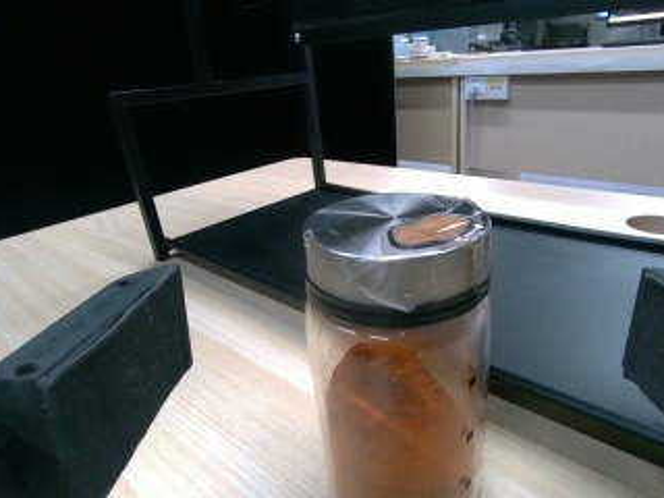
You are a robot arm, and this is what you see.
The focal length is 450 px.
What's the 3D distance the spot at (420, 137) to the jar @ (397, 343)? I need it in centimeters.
Around 181.5 centimeters, point to point.
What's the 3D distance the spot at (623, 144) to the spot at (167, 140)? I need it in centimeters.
Around 138.8 centimeters, point to point.
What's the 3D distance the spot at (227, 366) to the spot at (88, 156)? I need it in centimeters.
Around 115.6 centimeters, point to point.
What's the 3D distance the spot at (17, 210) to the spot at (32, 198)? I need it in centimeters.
Around 4.4 centimeters, point to point.
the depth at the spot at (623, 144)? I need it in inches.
The camera is 54.4 inches from the spot at (623, 144).
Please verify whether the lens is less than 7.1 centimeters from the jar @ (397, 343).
No
